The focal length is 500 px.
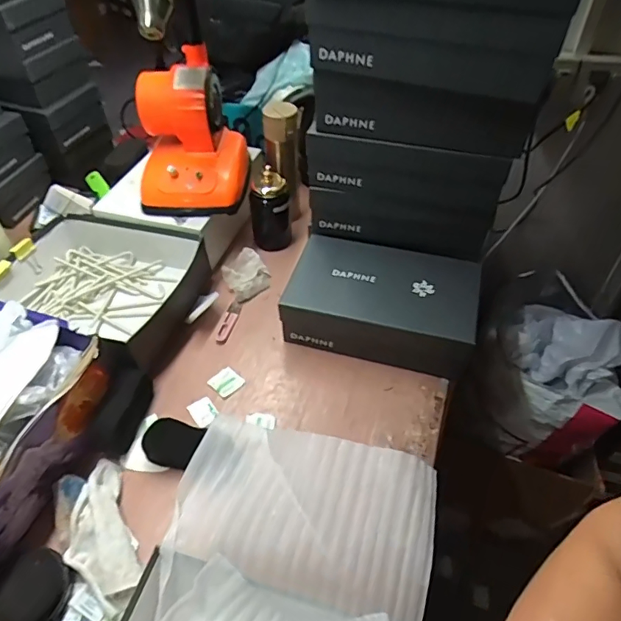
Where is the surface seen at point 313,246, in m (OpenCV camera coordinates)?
(0.006, -0.108, 0.844)

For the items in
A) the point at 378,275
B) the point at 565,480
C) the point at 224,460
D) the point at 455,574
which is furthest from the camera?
the point at 455,574

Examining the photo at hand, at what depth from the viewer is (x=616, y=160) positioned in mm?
996

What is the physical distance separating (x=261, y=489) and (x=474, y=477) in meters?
0.673

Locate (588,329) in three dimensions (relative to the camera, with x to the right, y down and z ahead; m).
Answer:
(0.503, 0.034, 0.896)

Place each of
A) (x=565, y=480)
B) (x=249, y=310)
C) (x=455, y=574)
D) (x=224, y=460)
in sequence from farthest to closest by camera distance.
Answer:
(x=455, y=574) → (x=565, y=480) → (x=249, y=310) → (x=224, y=460)

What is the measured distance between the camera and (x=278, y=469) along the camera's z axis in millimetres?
569

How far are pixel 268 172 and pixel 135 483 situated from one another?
56.0 centimetres

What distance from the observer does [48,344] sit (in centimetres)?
63.8

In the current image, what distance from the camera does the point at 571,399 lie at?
0.852 meters

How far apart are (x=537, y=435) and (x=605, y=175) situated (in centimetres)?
55.2

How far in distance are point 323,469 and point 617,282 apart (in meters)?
1.050

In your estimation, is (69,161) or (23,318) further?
(69,161)

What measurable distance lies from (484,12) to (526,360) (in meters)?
0.601

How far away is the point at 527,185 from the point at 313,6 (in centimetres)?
59.6

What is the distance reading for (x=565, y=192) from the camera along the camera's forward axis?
40.59 inches

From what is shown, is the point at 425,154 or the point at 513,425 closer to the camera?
the point at 425,154

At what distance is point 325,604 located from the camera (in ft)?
1.621

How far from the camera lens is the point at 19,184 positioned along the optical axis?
1.050 m

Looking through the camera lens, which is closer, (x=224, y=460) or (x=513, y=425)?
(x=224, y=460)

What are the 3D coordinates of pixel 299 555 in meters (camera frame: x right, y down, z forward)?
(-0.012, 0.249, 0.503)

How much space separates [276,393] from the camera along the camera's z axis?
77.4cm

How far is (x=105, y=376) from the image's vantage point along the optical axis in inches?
27.20
